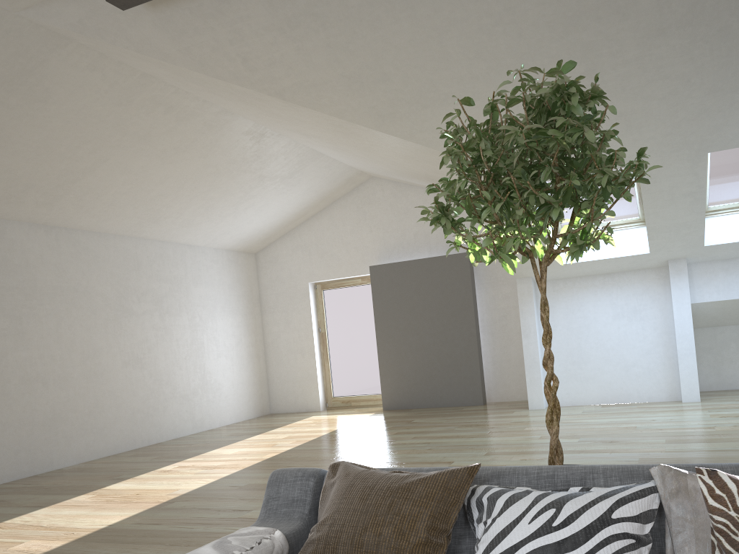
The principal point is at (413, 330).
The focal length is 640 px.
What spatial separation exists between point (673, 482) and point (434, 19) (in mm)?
3839

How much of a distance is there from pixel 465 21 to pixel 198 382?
6.75 meters

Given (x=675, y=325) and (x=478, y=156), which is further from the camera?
(x=675, y=325)

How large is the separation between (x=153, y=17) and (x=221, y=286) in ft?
19.2

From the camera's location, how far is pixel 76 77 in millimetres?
5425

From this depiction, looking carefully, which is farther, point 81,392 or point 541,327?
point 541,327

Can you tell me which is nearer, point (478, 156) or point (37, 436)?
point (478, 156)

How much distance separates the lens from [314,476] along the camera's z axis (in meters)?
2.19

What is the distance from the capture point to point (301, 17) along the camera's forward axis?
14.8 feet

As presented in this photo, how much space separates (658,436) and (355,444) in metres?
3.06

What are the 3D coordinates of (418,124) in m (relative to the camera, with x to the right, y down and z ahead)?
(0.04, -1.78, 5.54)

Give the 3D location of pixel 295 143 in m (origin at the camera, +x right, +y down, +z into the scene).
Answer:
(-1.50, -2.37, 8.11)

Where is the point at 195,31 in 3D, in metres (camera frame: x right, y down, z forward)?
(-1.59, -2.18, 4.67)

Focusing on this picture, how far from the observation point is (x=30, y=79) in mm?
5225

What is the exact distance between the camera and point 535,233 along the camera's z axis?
7.01 ft

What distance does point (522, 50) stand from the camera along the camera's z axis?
470 cm

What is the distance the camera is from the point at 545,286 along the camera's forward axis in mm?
2314

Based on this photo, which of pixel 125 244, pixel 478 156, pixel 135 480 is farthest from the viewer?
pixel 125 244

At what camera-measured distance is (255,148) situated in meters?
7.79

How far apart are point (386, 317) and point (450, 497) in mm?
8039

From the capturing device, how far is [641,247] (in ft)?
24.9

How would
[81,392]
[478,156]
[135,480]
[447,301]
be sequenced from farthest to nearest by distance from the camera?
[447,301]
[81,392]
[135,480]
[478,156]

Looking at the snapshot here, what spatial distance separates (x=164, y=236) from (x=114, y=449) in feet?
9.72
